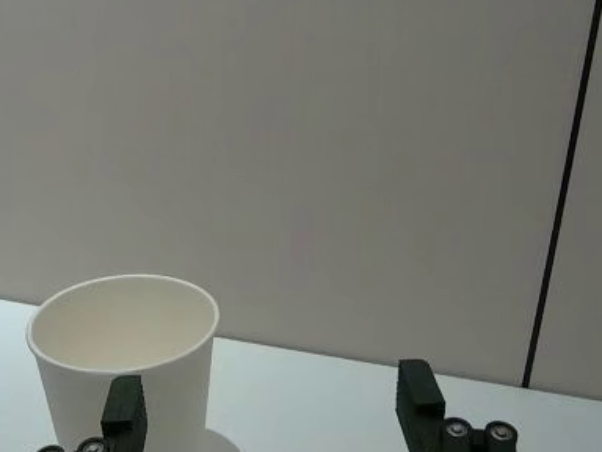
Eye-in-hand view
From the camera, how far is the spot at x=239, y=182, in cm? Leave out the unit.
41.9
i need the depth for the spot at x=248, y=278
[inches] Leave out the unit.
17.6
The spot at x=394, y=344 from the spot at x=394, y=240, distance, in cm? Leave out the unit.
8.0
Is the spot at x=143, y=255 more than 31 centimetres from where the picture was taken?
yes
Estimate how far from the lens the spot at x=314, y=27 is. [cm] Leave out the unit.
36.5
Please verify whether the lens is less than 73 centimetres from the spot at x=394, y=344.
yes
